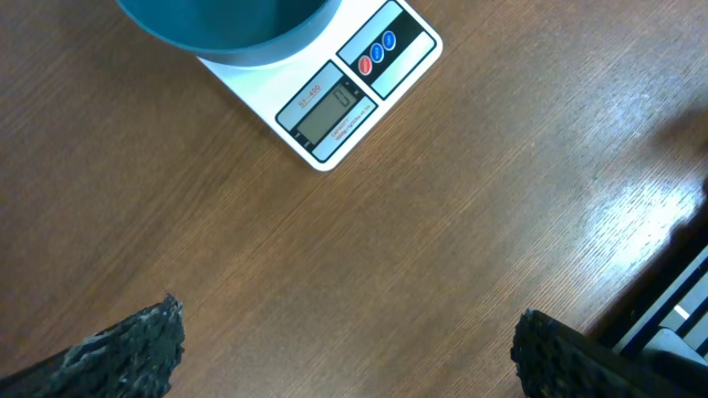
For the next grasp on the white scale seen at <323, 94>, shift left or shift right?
left
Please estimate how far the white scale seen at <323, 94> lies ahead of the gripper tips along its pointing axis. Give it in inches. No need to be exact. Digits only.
9
